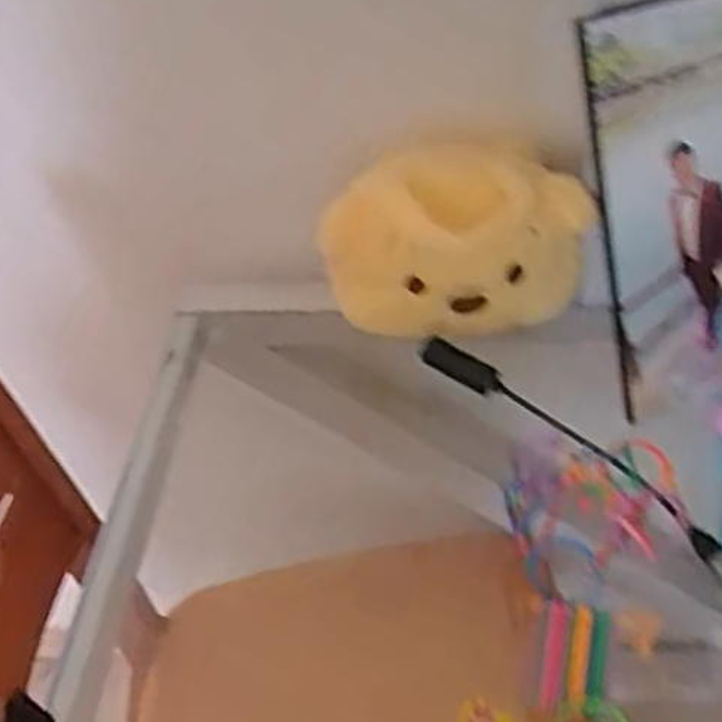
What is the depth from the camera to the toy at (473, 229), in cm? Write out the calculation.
Edge pixels: (317, 227), (594, 227)
Actual span parallel to the image plane ~ 20.1 cm
Span in the image = 594 - 317 = 277 px
Focal length ~ 950 px
Distance = focal length * actual span / span in the image = 950 * 20.1 / 277 = 68.9 cm
